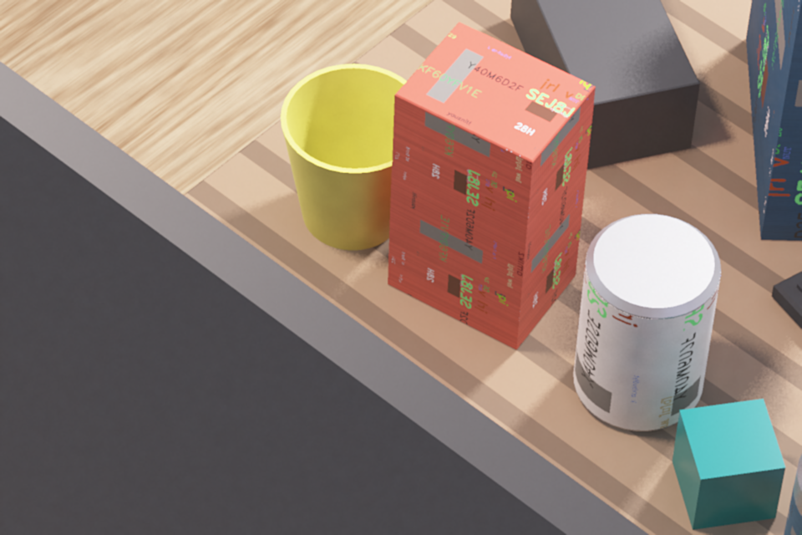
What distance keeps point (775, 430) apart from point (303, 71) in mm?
1080

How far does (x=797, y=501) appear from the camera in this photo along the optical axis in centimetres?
170.9

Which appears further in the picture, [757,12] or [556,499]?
[757,12]

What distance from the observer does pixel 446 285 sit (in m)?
1.891

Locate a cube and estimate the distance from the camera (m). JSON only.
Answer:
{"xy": [728, 464], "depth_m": 1.788}

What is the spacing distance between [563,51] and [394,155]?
178mm

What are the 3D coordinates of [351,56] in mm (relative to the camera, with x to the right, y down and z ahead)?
(-44, -185, 2881)

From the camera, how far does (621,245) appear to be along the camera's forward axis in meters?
1.804

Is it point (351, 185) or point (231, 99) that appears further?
point (231, 99)

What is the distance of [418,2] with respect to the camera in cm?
292.5

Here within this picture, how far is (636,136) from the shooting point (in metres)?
1.975

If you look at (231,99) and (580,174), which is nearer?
(580,174)

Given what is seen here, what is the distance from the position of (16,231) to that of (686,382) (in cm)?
59.6

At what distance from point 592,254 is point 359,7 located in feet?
3.773

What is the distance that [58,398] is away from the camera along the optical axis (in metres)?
1.401

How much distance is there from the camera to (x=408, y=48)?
204.6 cm

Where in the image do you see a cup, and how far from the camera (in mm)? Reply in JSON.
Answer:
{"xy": [343, 136], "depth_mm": 1953}

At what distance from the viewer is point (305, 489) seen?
1287 mm

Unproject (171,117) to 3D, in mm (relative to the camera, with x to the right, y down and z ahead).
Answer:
(-197, -129, 2830)
